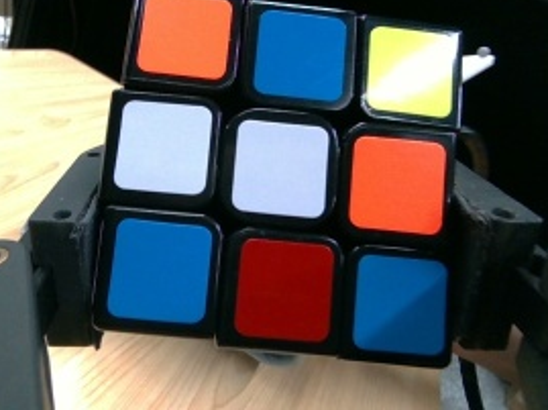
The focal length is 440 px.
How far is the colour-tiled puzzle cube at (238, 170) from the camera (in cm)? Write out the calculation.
Physical size ≈ 6.3 cm
Endpoints: (105, 157), (449, 192)
Size in pixels = √((449 − 105)² + (192 − 157)²) = 346 px
Distance = focal length × physical size ÷ size in pixels = 440 × 6.3 ÷ 346 = 8.0 cm
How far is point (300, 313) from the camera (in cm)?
7.9
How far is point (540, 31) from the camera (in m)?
0.94
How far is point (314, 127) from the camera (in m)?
0.08
